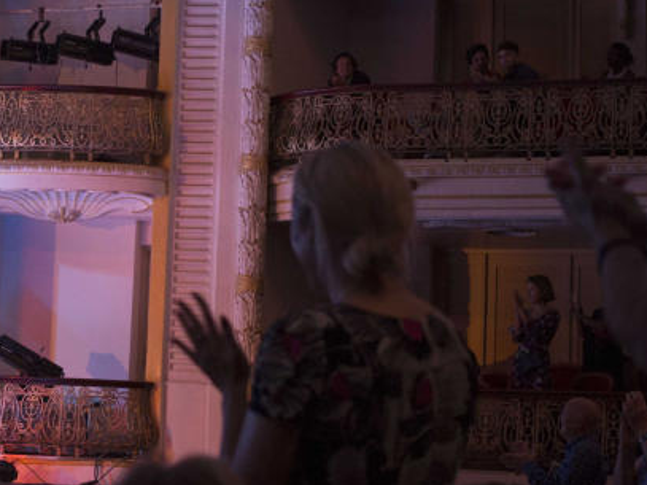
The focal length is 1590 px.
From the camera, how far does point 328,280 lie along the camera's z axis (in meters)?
2.33

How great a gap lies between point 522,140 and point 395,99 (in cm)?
115

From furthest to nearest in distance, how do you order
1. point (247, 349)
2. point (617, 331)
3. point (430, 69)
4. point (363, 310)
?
point (430, 69) > point (247, 349) > point (363, 310) > point (617, 331)

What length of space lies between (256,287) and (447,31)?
3914mm

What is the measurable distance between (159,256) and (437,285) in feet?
11.4

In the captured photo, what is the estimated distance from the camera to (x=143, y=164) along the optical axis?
13863 mm

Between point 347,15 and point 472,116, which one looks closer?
point 472,116

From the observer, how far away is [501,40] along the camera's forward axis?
635 inches

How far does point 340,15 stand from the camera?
1589 cm

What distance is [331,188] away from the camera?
7.44 ft

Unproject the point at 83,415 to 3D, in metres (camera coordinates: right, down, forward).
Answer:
(-2.01, 1.45, 13.24)

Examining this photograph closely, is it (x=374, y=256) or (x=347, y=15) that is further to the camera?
(x=347, y=15)

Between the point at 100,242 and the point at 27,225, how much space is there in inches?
29.9

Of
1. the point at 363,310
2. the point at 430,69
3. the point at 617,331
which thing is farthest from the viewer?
the point at 430,69

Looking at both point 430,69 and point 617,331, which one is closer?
point 617,331

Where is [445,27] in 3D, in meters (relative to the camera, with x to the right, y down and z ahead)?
(1.22, -2.14, 16.07)

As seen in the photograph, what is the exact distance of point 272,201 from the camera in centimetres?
1405

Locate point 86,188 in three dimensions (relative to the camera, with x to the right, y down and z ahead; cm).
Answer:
(-205, -47, 1369)

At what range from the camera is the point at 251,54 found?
14.0 m

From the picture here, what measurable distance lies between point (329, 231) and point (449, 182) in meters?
11.3

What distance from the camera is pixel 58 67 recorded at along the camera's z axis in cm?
1547

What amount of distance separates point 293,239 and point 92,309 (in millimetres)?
13332

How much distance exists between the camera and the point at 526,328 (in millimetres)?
12065
